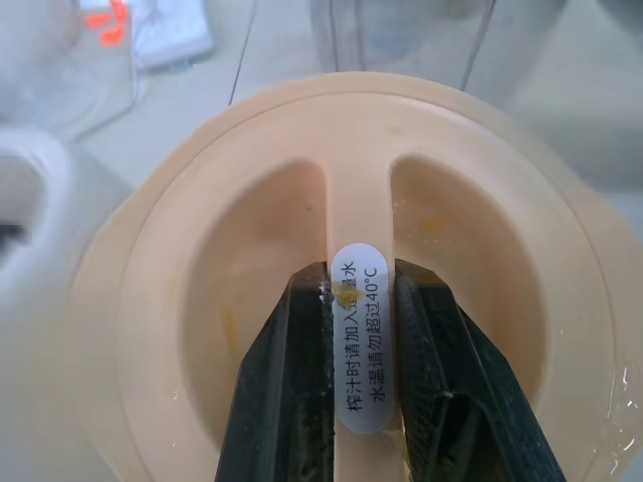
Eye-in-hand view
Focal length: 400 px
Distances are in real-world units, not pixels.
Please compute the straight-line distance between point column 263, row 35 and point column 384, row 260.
Estimated: 449 millimetres.

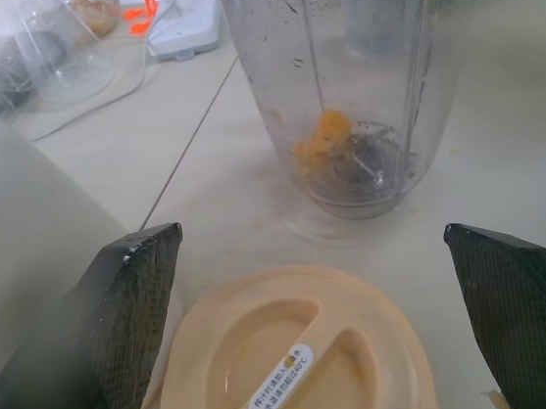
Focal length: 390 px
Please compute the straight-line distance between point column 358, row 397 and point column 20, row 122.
Estimated: 461 millimetres.

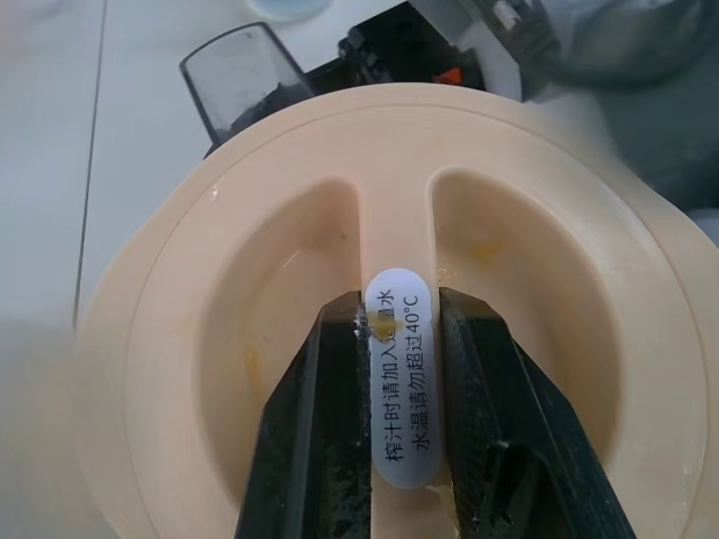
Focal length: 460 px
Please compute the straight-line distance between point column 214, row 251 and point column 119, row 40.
Estimated: 350 millimetres.

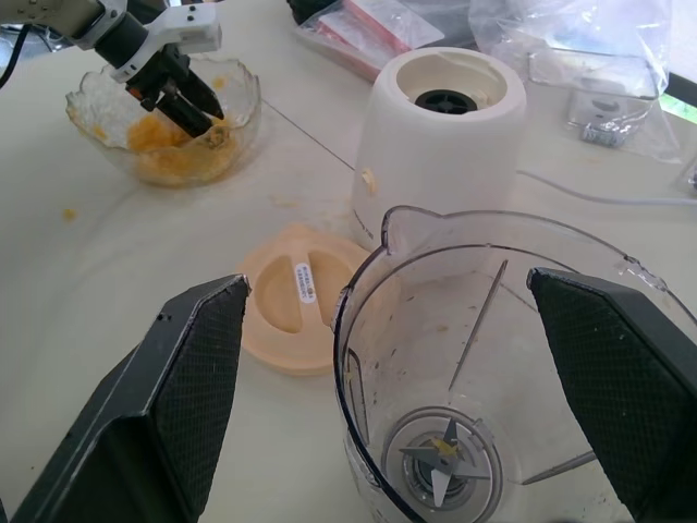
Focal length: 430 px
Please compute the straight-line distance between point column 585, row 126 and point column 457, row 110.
Estimated: 287 millimetres.

